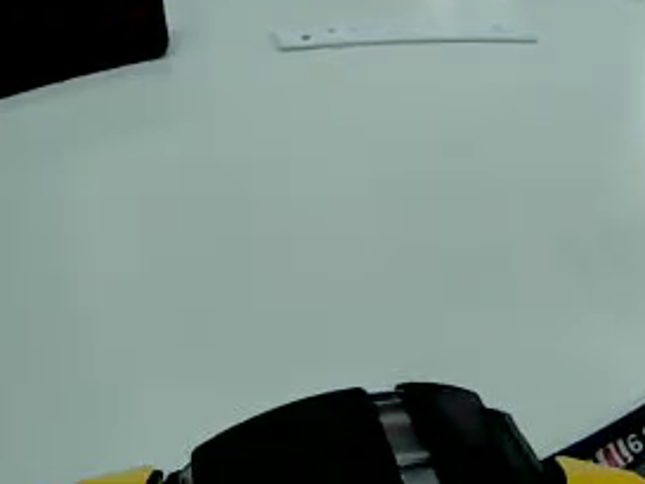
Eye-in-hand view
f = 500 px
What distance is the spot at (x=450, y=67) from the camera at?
About 428 mm.
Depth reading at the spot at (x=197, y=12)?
564 mm.
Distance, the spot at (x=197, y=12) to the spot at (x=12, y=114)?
I'd say 286 mm.
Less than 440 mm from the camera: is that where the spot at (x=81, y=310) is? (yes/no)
yes
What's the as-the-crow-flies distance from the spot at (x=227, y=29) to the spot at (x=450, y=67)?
About 245 mm apart.
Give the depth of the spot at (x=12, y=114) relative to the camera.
Approximately 364 mm.
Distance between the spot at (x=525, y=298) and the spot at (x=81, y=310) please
Around 202 mm, point to point.
